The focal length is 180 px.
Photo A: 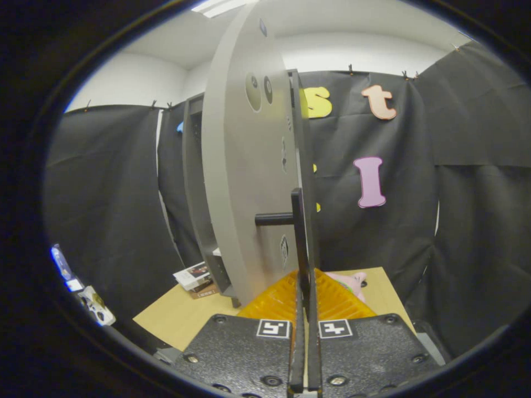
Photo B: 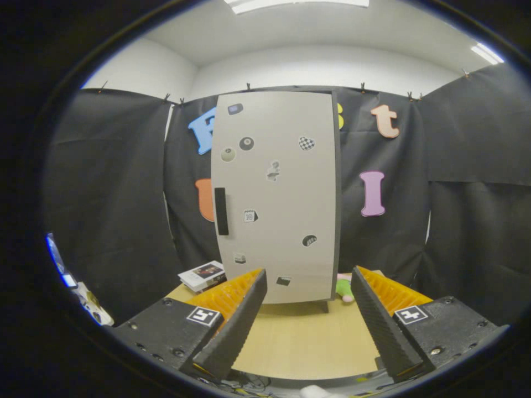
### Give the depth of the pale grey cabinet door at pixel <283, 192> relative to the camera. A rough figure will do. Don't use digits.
forty-five centimetres

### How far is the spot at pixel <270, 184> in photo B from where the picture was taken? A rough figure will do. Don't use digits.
forty-five centimetres

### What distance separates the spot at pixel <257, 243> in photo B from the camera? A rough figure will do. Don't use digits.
forty-seven centimetres

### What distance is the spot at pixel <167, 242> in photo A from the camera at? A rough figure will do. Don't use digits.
one hundred eleven centimetres

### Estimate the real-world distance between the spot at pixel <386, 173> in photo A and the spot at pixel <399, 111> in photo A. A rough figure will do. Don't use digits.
forty-three centimetres

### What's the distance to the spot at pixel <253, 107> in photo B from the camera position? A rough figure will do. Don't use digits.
forty-three centimetres

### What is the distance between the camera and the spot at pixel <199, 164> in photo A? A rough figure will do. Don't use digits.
fifty-eight centimetres

